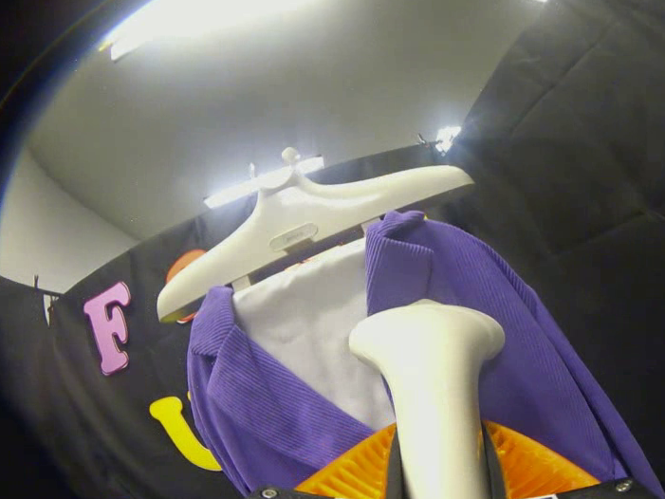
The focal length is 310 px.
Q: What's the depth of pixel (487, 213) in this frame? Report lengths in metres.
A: Somewhere near 0.972 m.
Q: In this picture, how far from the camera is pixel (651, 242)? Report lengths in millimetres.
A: Close to 352 mm.
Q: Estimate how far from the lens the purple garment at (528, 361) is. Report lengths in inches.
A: Close to 7.9 in.
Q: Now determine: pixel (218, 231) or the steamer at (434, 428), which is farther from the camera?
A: Pixel (218, 231), by depth.
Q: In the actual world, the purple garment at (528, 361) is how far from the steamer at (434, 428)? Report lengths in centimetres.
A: I get 16.3 cm.
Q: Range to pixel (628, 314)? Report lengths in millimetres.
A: That's 423 mm.
